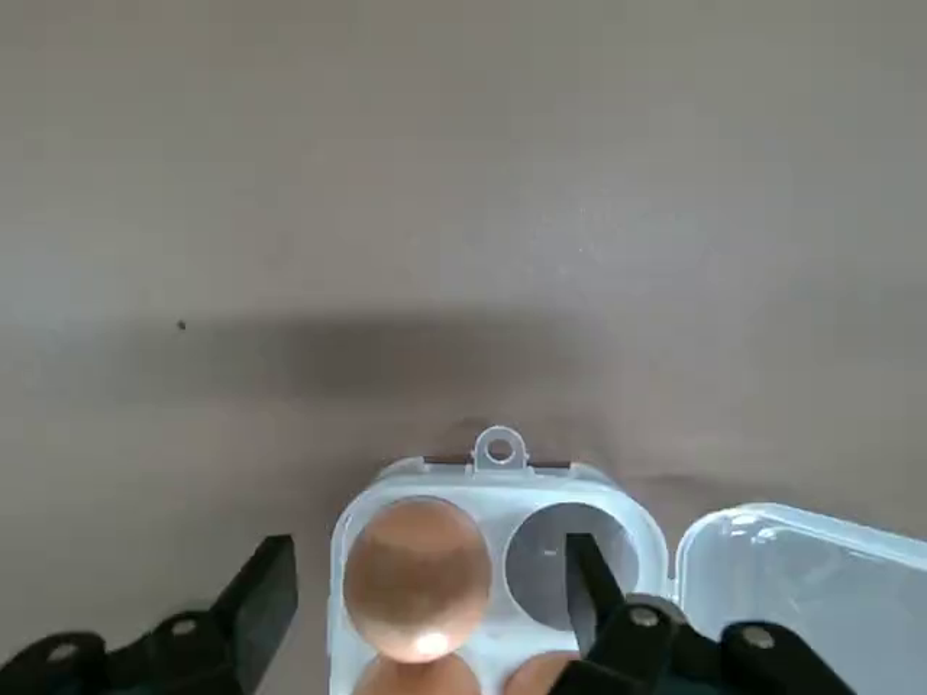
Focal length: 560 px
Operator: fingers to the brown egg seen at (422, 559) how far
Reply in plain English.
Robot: The brown egg seen at (422, 559) sits 0.005 m from the gripper's fingertips.
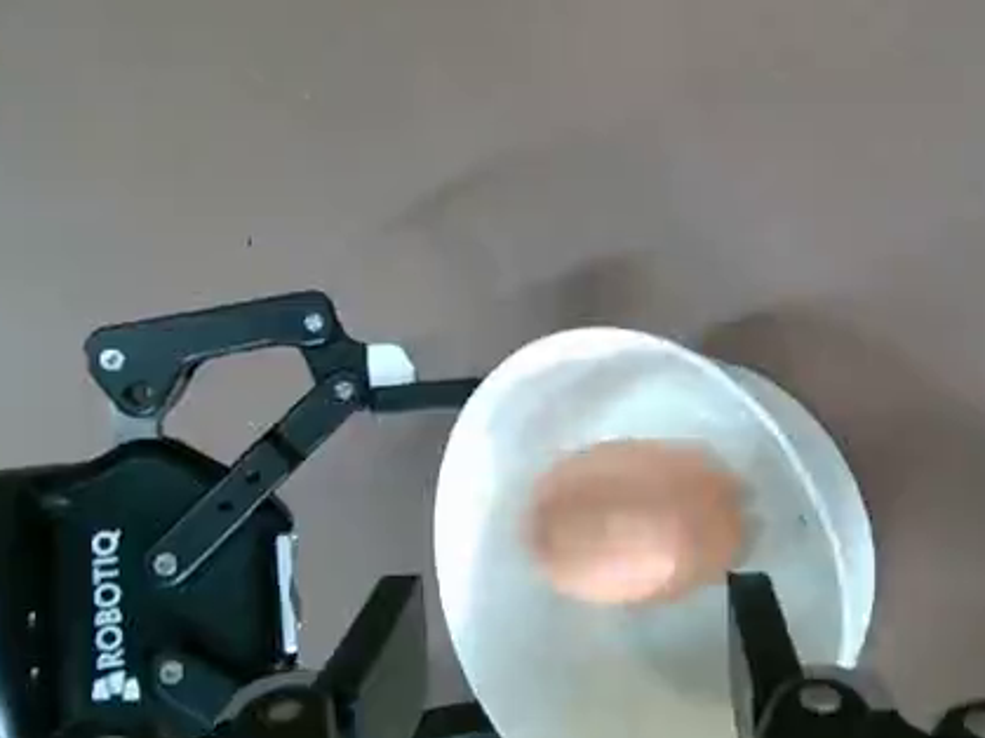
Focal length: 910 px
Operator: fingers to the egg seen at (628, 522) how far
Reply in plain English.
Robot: The egg seen at (628, 522) sits 0.060 m from the gripper's fingertips.
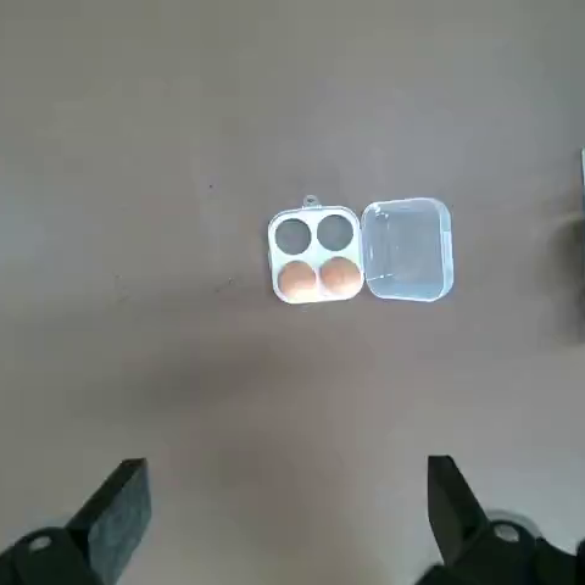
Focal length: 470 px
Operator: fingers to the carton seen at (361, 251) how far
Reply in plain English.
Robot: The carton seen at (361, 251) sits 0.386 m from the gripper's fingertips.
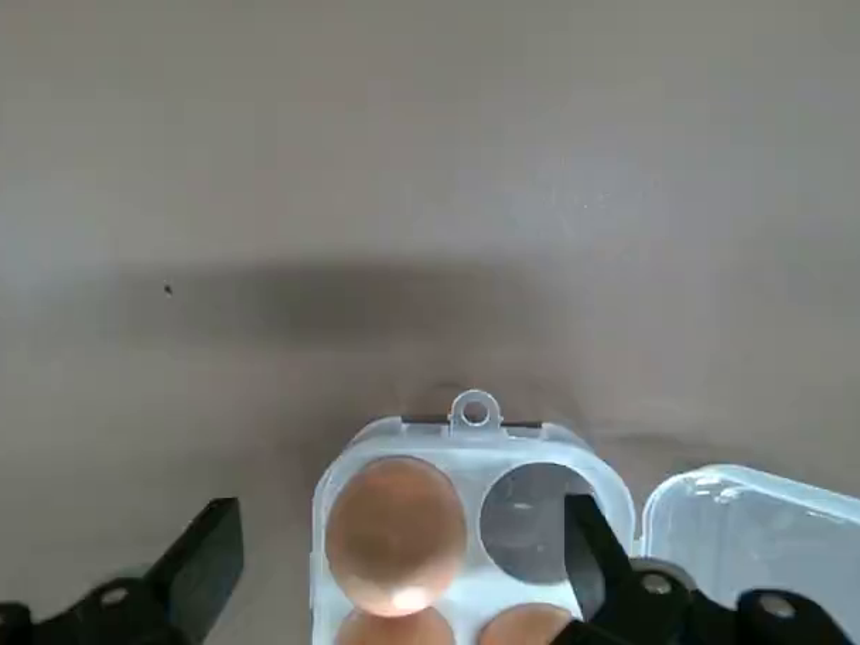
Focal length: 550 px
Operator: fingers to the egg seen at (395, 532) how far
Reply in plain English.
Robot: The egg seen at (395, 532) sits 0.011 m from the gripper's fingertips.
